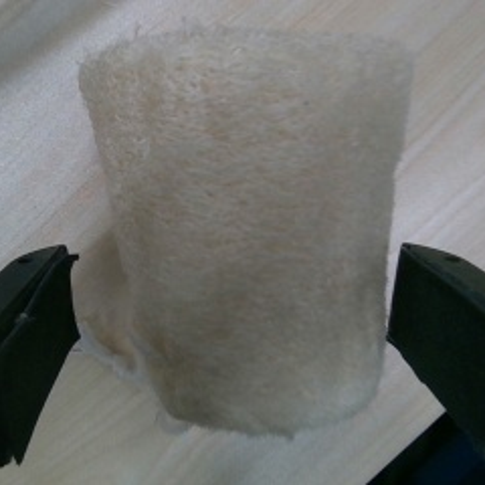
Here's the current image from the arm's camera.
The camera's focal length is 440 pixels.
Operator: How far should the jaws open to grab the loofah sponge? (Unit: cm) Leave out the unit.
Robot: 4.3
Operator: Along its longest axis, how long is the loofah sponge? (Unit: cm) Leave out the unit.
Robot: 7.0
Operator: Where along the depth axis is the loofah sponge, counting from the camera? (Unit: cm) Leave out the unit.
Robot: 6.6
